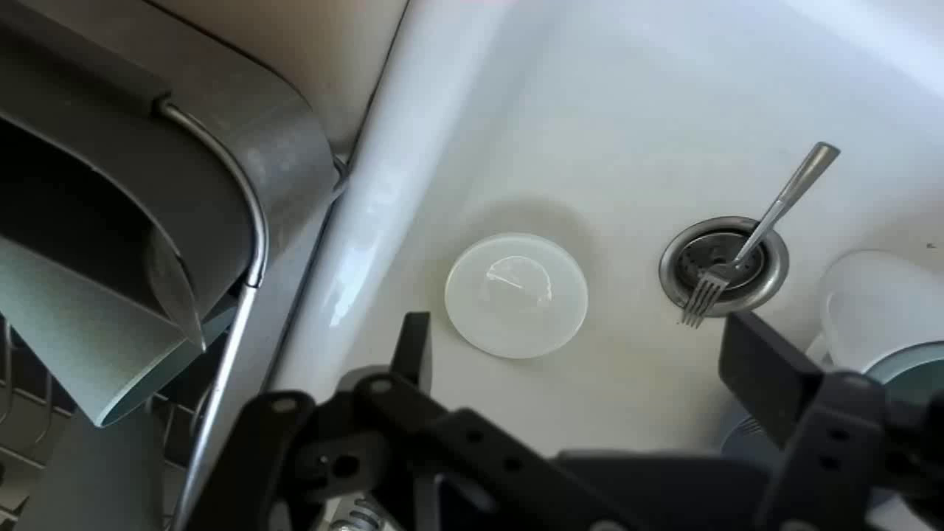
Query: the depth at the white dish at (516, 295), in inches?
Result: Looks like 21.1 inches.
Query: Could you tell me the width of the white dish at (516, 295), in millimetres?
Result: 138 millimetres or so.
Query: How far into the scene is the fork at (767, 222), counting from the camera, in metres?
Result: Estimated at 0.479 metres.
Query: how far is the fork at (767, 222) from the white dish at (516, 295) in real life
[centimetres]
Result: The distance is about 23.5 centimetres.
